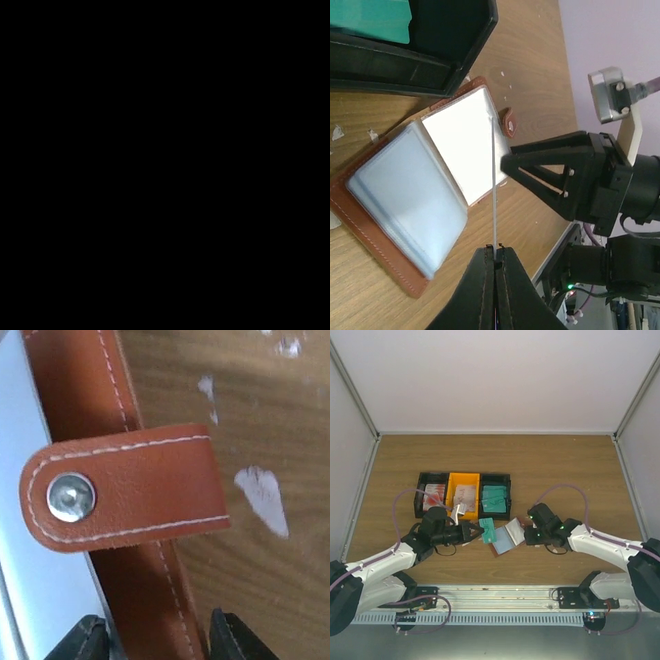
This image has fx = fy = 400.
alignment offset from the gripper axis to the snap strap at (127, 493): Left: 0.6 cm, then up: 4.1 cm.
